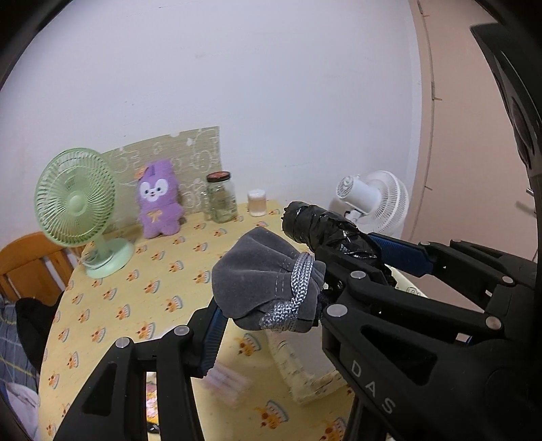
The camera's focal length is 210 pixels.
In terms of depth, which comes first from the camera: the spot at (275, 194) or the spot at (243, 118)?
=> The spot at (243, 118)
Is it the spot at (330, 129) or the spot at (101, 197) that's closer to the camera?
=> The spot at (101, 197)
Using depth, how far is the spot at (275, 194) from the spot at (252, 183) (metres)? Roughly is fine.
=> Roughly 0.10 metres
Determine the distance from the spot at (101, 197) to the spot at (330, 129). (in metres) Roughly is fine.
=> Roughly 0.78 metres
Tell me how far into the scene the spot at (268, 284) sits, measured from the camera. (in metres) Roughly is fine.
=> Roughly 0.09 metres
